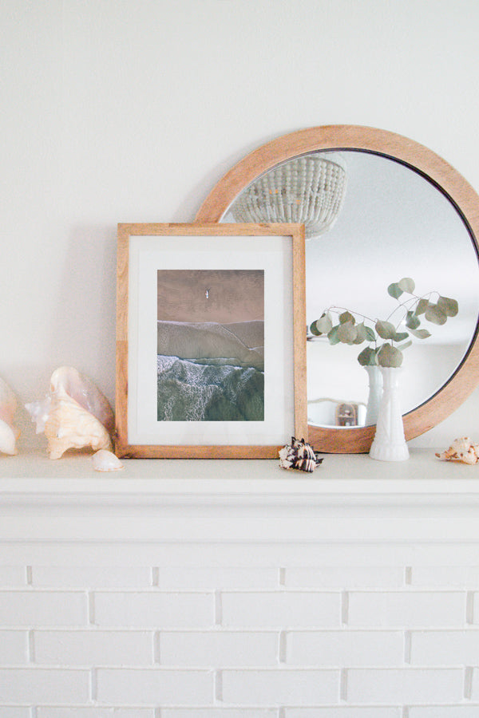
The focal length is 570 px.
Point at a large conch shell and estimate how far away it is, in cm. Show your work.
Position in the image: (73, 414)
Edges: (52, 374), (95, 451)
Span in the image = sqrt((95 - 52)^2 + (451 - 374)^2) = 88 px
Real span: about 14.4 cm
Distance from the camera = focal length * real span / span in the image = 570 * 14.4 / 88 = 93.3 cm
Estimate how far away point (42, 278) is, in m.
1.048
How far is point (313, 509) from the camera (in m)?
0.885
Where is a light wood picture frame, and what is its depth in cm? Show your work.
Position in the image: (209, 341)
Edges: (203, 457), (215, 224)
Span in the image = sqrt((215 - 203)^2 + (457 - 224)^2) = 233 px
Real span: about 39.7 cm
Distance from the camera = focal length * real span / span in the image = 570 * 39.7 / 233 = 97.1 cm
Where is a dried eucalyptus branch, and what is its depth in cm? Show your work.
Position in the image: (386, 326)
Edges: (316, 336), (458, 305)
Span in the image = sqrt((458 - 316)^2 + (336 - 305)^2) = 145 px
Real span: about 25.9 cm
Distance from the camera = focal length * real span / span in the image = 570 * 25.9 / 145 = 101.8 cm
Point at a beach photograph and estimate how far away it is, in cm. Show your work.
Position in the image: (210, 345)
Edges: (210, 270), (210, 420)
Span in the image = 420 - 270 = 150 px
Real span: about 25.6 cm
Distance from the camera = focal length * real span / span in the image = 570 * 25.6 / 150 = 97.3 cm
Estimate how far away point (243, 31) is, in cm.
103.1
